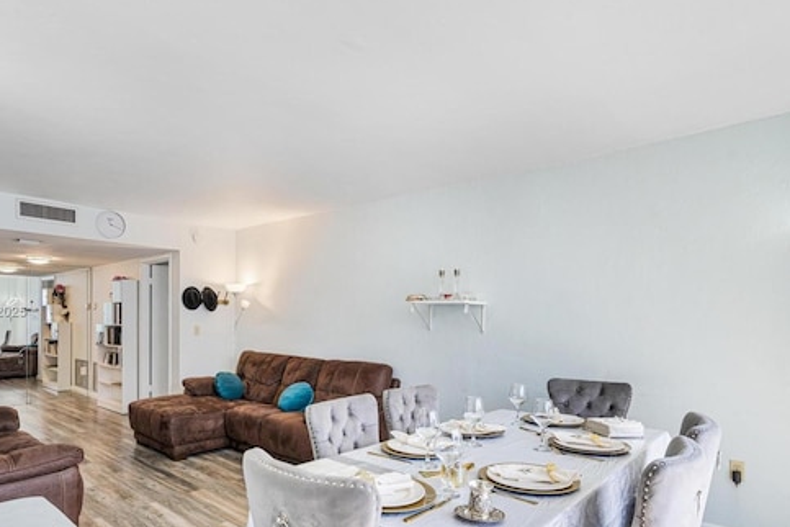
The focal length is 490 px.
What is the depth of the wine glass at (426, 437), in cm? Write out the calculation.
Edges: (426, 409), (426, 461)
Actual span ≈ 21.7 cm
Span in the image = 461 − 409 = 52 px
Depth = focal length × actual span ÷ span in the image = 490 × 21.7 ÷ 52 = 204.5 cm
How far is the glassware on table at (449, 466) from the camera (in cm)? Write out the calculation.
Edges: (450, 441), (452, 491)
Actual span ≈ 17.1 cm
Span in the image = √((452 − 450)² + (491 − 441)²) = 50 px
Depth = focal length × actual span ÷ span in the image = 490 × 17.1 ÷ 50 = 167.6 cm
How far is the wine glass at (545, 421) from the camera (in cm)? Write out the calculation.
Edges: (550, 399), (538, 448)
Actual span ≈ 25.8 cm
Span in the image = √((550 − 538)² + (448 − 399)²) = 50 px
Depth = focal length × actual span ÷ span in the image = 490 × 25.8 ÷ 50 = 252.8 cm
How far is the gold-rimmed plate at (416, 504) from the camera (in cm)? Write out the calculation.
Edges: (387, 514), (427, 482)
Actual span ≈ 15.9 cm
Span in the image = √((427 − 387)² + (514 − 482)²) = 51 px
Depth = focal length × actual span ÷ span in the image = 490 × 15.9 ÷ 51 = 152.8 cm
